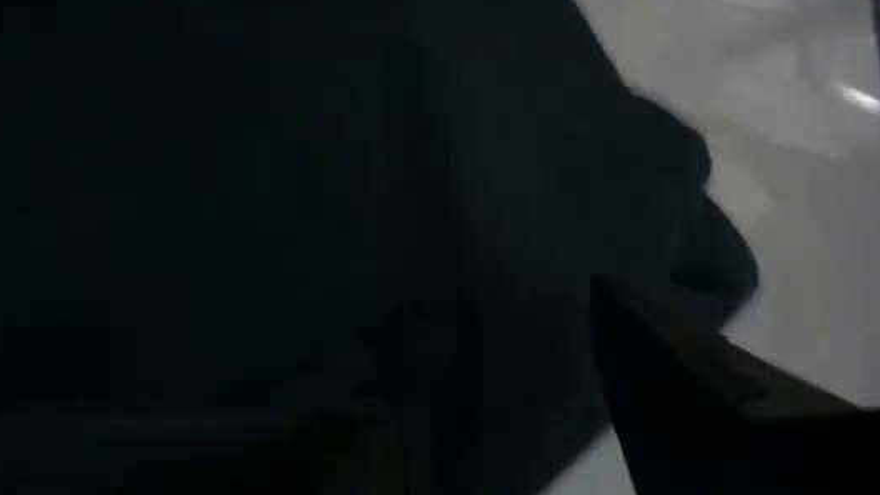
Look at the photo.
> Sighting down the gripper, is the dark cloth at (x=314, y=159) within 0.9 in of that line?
No.
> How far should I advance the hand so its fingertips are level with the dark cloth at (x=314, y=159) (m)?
Approx. 0.025 m.
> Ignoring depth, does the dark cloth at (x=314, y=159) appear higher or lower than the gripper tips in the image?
Higher.
